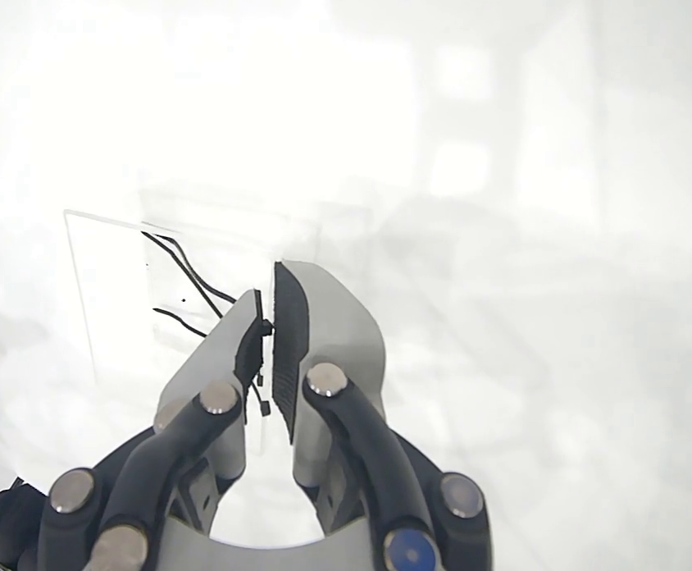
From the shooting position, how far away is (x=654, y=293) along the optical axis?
141mm

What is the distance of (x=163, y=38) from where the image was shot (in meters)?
0.144

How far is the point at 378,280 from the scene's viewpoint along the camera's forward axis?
0.544 ft

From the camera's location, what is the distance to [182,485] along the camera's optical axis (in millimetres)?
68

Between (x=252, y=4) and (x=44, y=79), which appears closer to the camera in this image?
(x=252, y=4)

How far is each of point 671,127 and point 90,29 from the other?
0.711 ft

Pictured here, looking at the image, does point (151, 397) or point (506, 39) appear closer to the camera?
point (506, 39)

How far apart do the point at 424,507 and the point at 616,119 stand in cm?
12.2

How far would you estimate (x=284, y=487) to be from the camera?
0.781 feet

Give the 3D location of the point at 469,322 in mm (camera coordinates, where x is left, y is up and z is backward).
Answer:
(-47, -15, -164)

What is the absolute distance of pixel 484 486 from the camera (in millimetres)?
195

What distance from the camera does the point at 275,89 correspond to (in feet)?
0.469

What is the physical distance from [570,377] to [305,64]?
15.2 cm

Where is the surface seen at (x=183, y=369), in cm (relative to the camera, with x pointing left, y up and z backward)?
(3.8, -2.0, -9.0)

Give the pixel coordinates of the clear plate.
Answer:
(79, 296)

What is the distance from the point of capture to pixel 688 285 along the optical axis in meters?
0.138

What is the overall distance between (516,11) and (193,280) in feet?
0.545
